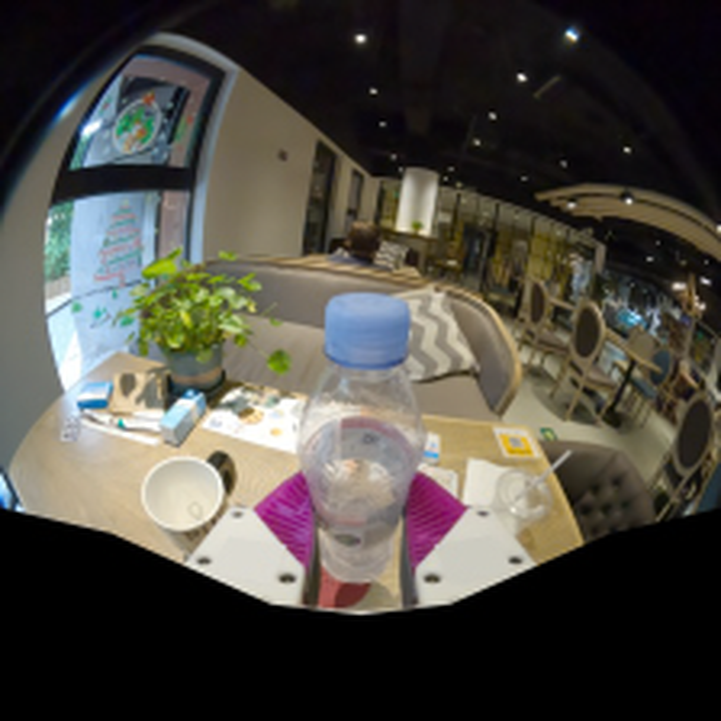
- potted green plant position in the image: x=188, y=313
- dist pixel x=172, y=481 to the white cup seen at x=185, y=494 (inches): 0.9
- range offset pixel x=243, y=275 behind pixel x=259, y=429 (inches): 39.2
